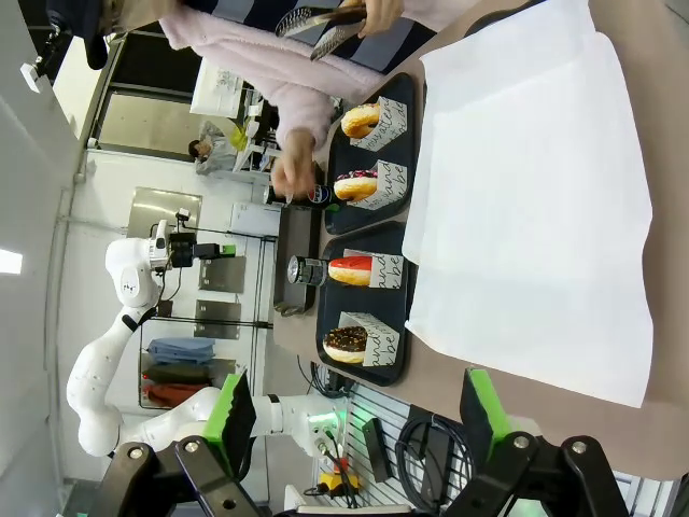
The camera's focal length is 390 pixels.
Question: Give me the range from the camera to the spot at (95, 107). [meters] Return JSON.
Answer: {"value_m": 2.8}

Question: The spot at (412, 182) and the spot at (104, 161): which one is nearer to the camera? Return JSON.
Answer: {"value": "spot at (412, 182)"}

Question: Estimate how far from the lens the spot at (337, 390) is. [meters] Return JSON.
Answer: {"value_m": 0.9}

